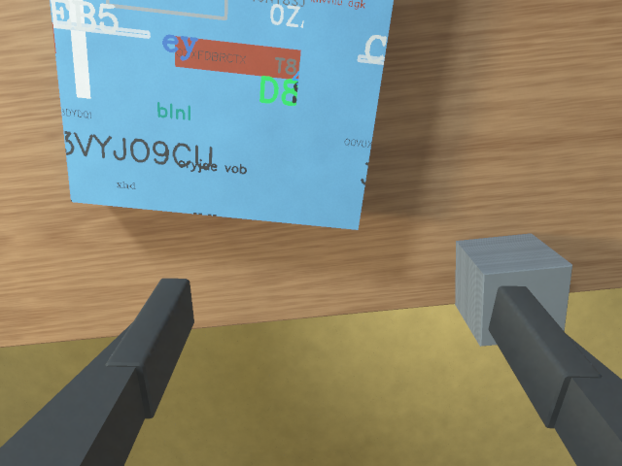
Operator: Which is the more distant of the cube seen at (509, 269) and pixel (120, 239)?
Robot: Checking the cube seen at (509, 269) against pixel (120, 239), the farther from the camera turns out to be pixel (120, 239).
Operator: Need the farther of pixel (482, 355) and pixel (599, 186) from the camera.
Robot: Of the pair pixel (482, 355) and pixel (599, 186), the one farther out is pixel (482, 355).
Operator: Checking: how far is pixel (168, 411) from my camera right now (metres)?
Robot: The depth of pixel (168, 411) is 1.26 metres.
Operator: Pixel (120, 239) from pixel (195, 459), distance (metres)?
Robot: The actual distance between pixel (120, 239) and pixel (195, 459) is close to 1.30 metres.
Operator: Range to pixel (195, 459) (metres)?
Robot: From where the picture was taken, pixel (195, 459) is about 1.33 metres away.
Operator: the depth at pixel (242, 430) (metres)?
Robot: The image puts pixel (242, 430) at a depth of 1.28 metres.
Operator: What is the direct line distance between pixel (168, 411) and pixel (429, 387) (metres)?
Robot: The actual distance between pixel (168, 411) and pixel (429, 387) is close to 0.76 metres.
